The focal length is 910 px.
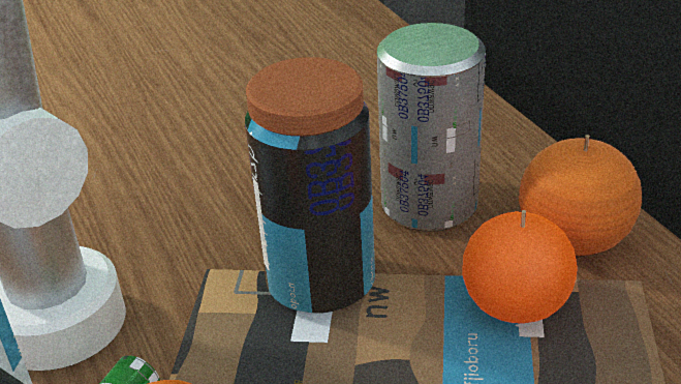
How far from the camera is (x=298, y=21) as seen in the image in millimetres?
873

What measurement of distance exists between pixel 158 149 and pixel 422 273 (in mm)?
247

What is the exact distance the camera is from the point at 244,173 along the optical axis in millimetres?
666

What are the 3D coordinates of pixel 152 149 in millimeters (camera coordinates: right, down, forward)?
(-144, -32, 699)

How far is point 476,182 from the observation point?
594 mm

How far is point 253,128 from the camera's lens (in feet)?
1.569

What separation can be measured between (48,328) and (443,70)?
26.4 cm

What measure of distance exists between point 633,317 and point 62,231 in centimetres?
32.5

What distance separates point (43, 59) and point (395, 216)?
16.00 inches

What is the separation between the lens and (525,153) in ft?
2.194

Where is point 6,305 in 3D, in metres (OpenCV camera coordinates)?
(-0.186, 0.063, 0.509)

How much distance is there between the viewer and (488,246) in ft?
1.629

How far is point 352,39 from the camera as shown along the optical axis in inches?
32.87

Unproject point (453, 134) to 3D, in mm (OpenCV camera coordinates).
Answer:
(69, -35, 553)

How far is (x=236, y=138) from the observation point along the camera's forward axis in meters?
0.707

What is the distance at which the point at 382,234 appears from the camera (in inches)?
23.60
